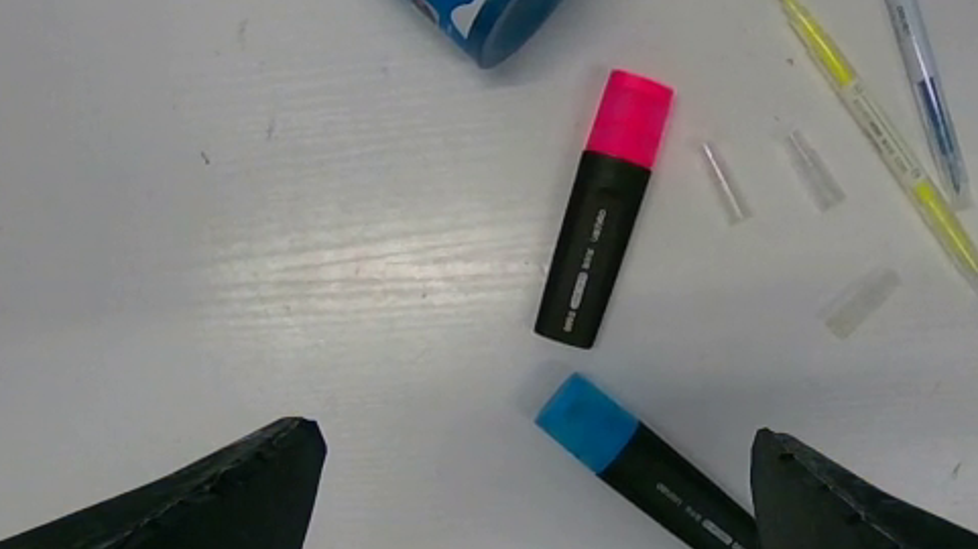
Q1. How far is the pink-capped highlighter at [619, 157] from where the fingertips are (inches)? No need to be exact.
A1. 7

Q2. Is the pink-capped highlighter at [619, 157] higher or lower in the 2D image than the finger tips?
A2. higher

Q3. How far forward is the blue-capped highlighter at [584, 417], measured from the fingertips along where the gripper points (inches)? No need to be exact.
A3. 4

